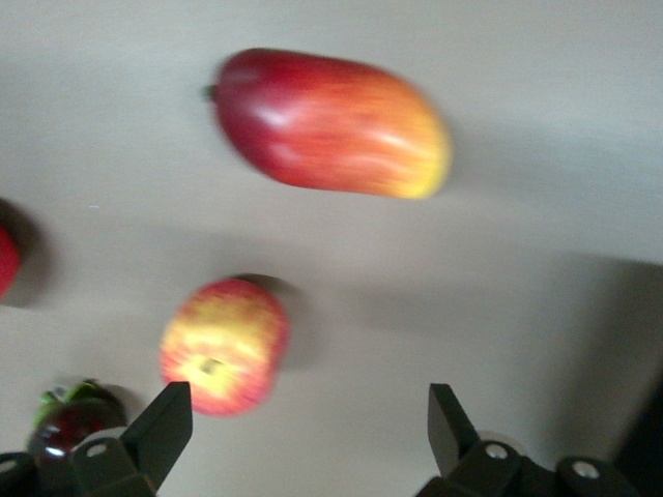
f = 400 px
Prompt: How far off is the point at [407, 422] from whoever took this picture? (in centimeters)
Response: 29.3

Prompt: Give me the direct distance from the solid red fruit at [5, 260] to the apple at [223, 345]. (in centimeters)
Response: 15.6

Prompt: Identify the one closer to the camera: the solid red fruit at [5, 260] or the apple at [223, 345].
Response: apple

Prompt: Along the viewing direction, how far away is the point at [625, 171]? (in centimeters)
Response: 22.7

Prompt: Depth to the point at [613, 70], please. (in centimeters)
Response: 21.1

